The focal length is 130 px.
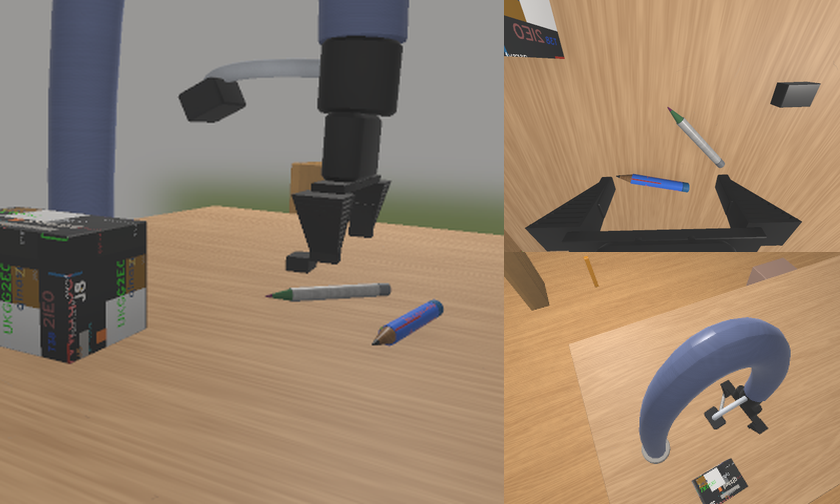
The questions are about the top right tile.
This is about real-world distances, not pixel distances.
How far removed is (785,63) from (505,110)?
0.323 m

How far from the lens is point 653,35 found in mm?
126

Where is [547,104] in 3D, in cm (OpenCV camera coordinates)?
(-14.7, -2.5, 14.7)

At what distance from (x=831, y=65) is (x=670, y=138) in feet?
0.643

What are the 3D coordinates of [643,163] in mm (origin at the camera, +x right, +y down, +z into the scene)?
(-44, 58, 193)

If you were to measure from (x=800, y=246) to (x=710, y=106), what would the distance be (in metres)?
0.452

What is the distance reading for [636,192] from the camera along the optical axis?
219 millimetres

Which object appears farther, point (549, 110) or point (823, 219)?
point (823, 219)

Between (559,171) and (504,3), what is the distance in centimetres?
19.6

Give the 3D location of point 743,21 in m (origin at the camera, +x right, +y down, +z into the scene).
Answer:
(0.066, -0.097, 0.126)

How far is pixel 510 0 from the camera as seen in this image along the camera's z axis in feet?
0.269

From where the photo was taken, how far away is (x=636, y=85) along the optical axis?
14.5 centimetres

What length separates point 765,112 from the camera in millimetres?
168

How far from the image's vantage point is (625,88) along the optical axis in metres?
0.145

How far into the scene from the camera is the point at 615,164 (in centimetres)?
19.1

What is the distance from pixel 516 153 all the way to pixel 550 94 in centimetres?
11.3

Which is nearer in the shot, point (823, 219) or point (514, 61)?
point (514, 61)

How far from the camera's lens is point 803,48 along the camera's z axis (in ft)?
0.457

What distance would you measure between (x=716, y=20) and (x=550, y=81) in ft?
0.598

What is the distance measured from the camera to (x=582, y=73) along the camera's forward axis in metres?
0.136
